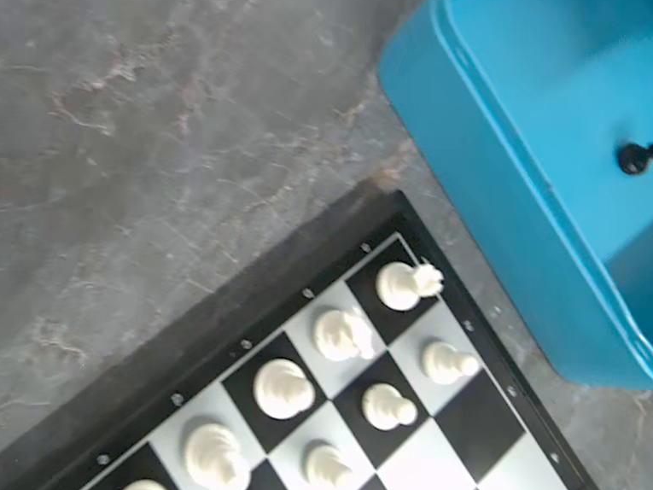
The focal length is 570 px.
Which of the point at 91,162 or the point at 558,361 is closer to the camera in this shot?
the point at 91,162

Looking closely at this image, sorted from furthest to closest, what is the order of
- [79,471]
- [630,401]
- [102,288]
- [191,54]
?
1. [630,401]
2. [191,54]
3. [102,288]
4. [79,471]

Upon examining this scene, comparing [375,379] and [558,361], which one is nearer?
[375,379]

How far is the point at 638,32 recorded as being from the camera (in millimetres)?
331

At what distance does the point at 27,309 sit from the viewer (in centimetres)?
21.0

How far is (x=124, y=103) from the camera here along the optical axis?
23.3 centimetres

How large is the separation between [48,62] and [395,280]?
16.6 cm

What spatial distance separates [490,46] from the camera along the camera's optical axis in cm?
29.7

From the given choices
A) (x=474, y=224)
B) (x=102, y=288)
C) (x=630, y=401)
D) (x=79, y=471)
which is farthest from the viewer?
(x=630, y=401)

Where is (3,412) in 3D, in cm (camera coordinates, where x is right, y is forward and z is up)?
(-12.0, 20.3, -5.8)

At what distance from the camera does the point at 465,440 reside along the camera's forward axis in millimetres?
245

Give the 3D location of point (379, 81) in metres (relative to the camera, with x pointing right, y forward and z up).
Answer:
(0.024, 0.276, 0.074)

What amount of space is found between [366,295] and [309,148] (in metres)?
0.067

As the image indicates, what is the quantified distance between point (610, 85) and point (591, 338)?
0.463 ft

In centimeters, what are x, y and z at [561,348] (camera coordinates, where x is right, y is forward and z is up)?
(10.2, 26.9, -4.2)

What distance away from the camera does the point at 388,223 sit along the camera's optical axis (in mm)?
248

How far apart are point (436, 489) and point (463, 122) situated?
0.138 m

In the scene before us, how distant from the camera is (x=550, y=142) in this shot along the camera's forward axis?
30.0 cm

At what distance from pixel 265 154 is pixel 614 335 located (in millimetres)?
155

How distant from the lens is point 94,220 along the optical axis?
8.77 inches

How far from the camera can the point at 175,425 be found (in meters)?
0.207

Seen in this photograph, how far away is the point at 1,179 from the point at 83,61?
57 mm
